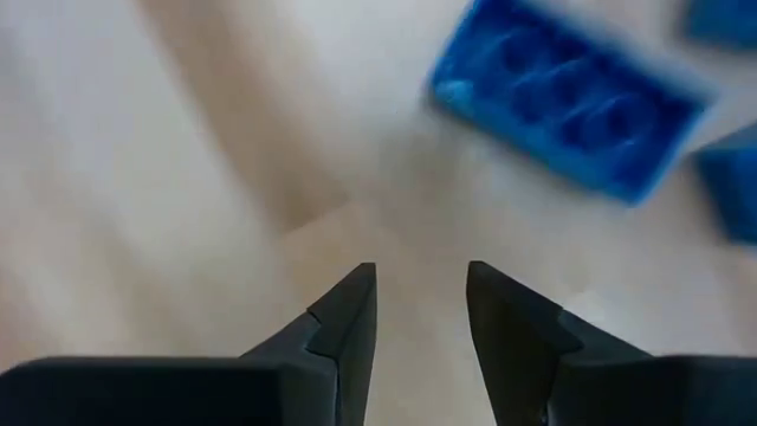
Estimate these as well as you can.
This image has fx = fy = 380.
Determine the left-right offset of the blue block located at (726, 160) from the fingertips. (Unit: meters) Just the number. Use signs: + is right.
0.092
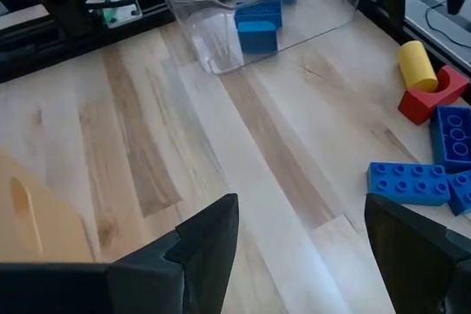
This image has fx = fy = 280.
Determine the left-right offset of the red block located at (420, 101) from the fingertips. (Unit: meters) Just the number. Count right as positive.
0.133
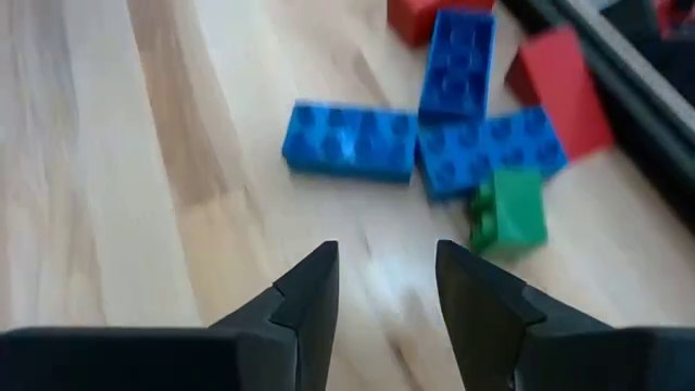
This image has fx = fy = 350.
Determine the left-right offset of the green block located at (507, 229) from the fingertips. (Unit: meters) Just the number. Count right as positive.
0.050
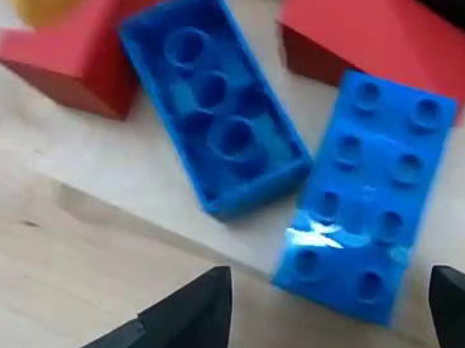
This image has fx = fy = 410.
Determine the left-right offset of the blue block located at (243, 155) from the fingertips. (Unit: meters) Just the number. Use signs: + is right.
-0.023
